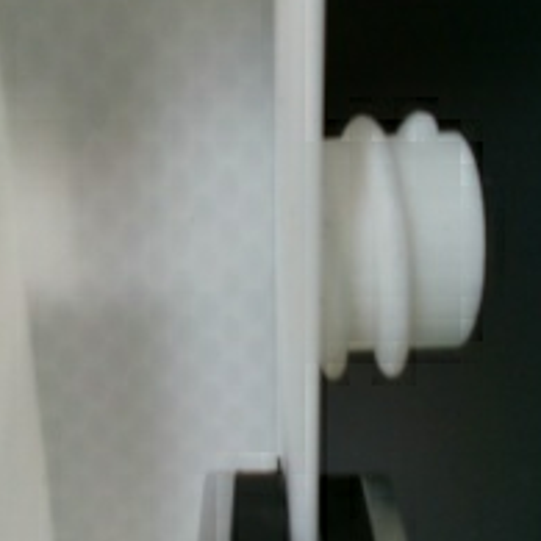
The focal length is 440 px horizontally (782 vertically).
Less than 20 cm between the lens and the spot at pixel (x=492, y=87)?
yes
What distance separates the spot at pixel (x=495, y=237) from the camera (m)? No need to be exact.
0.11
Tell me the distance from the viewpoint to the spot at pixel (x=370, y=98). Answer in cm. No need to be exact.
10
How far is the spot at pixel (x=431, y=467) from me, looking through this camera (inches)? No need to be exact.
5
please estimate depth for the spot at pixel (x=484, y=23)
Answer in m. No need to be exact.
0.10
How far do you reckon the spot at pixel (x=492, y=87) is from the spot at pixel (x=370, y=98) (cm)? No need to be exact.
3
